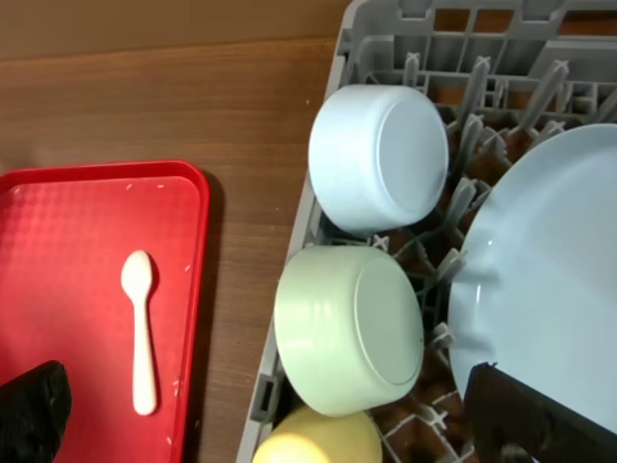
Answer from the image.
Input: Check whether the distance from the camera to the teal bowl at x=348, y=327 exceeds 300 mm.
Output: no
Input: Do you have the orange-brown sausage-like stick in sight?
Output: no
